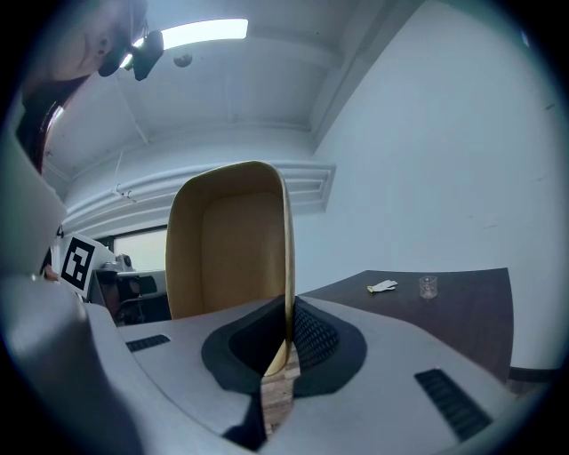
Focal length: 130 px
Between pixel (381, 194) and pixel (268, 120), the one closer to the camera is pixel (381, 194).
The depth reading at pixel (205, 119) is 1.95 m.
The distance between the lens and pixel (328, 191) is 2.13 m.
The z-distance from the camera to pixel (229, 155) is 2.06 m.
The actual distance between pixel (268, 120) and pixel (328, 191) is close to 2.00 m.
